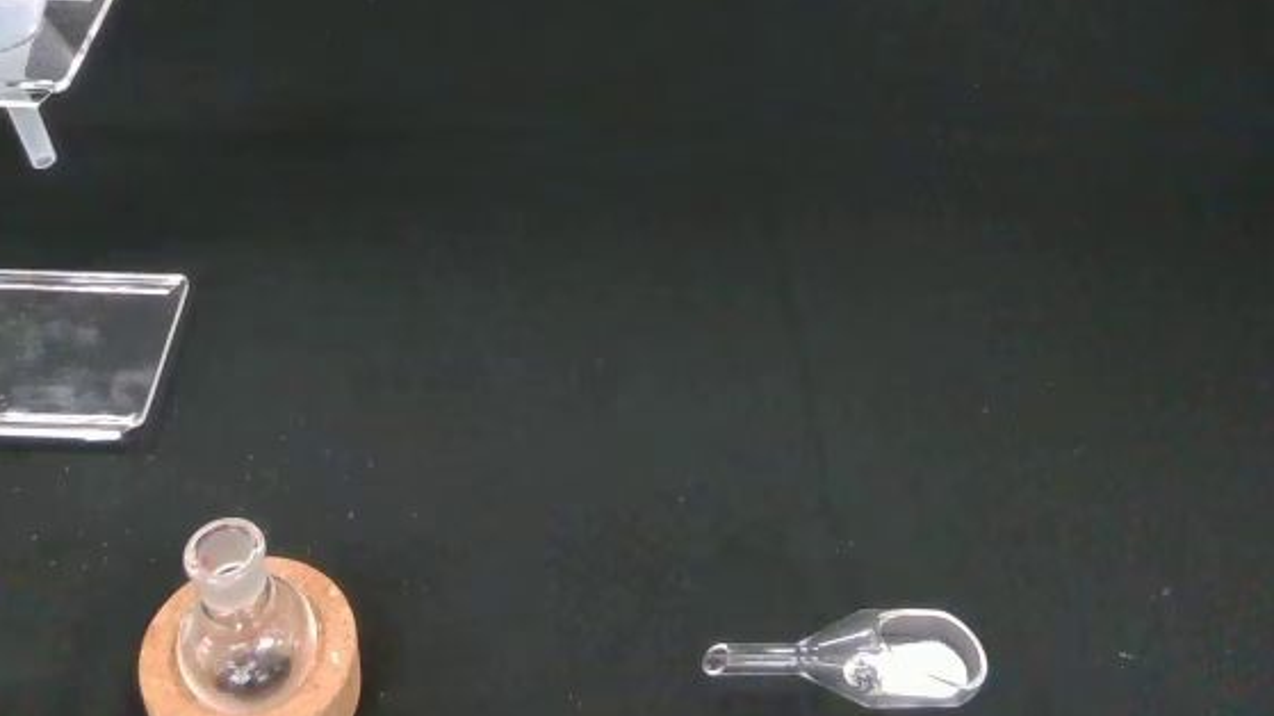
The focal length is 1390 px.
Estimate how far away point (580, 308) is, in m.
0.694
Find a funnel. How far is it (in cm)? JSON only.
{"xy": [880, 655], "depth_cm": 53.0}
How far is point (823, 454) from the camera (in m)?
0.627
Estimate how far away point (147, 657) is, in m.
0.507
